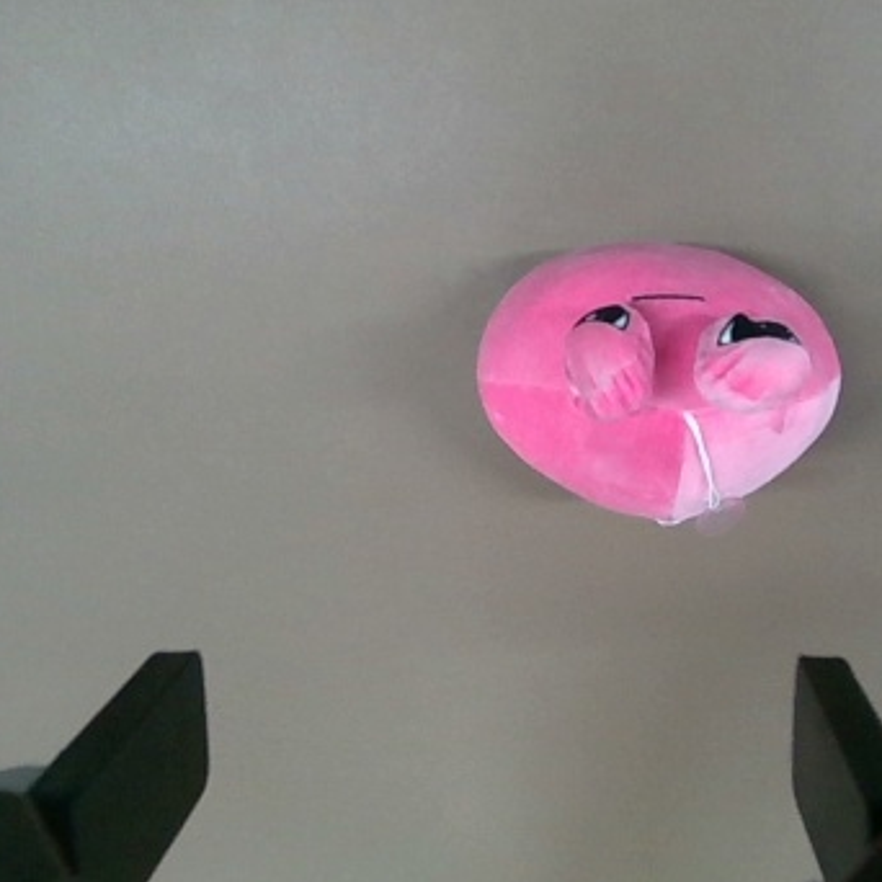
the pink toy side relative to gripper (left/right): Right
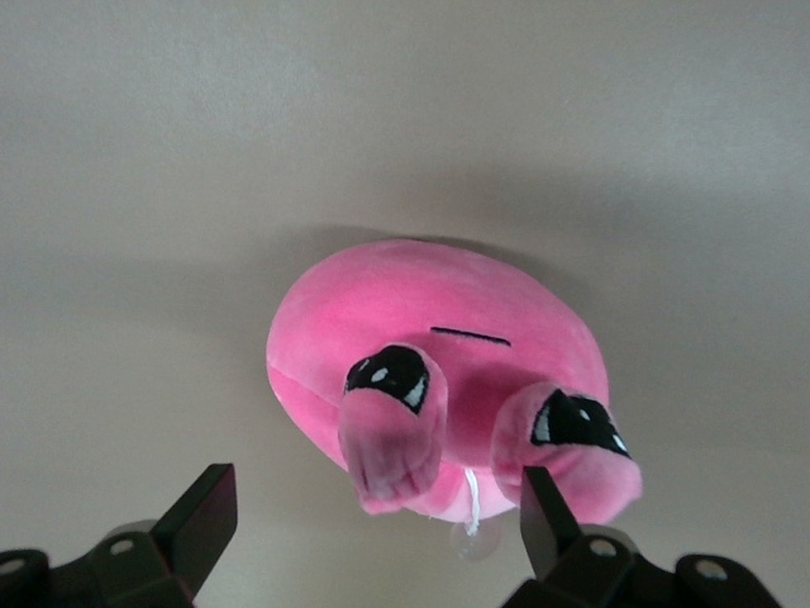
the pink toy side relative to gripper (left/right): Right
